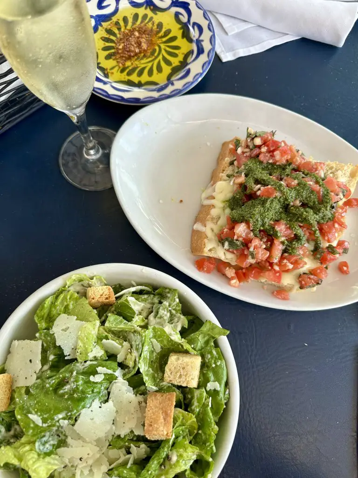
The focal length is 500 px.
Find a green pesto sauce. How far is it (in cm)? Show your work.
Pixel: (281, 202)
Edge pixels: (239, 188), (331, 220)
Apparent size = sqrt((331 - 239)^2 + (220 - 188)^2) = 97 px
True size ≈ 8.4 cm
Depth = focal length * true size / apparent size = 500 * 8.4 / 97 = 43.3 cm
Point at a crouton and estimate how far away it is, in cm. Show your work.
Pixel: (159, 415)
Edge pixels: (156, 439), (162, 393)
Apparent size = sqrt((162 - 156)^2 + (439 - 393)^2) = 46 px
True size ≈ 3.0 cm
Depth = focal length * true size / apparent size = 500 * 3.0 / 46 = 32.6 cm
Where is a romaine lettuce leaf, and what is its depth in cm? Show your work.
Pixel: (61, 396)
Edge pixels: (18, 419), (116, 365)
Apparent size = sqrt((116 - 18)^2 + (419 - 365)^2) = 112 px
True size ≈ 7.3 cm
Depth = focal length * true size / apparent size = 500 * 7.3 / 112 = 32.6 cm
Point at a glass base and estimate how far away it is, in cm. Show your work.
Pixel: (85, 164)
Edge pixels: (81, 188), (95, 126)
Apparent size = sqrt((95 - 81)^2 + (188 - 126)^2) = 64 px
True size ≈ 6.1 cm
Depth = focal length * true size / apparent size = 500 * 6.1 / 64 = 47.7 cm
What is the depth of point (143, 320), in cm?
35.9
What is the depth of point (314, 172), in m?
0.452
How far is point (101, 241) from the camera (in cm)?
45.8
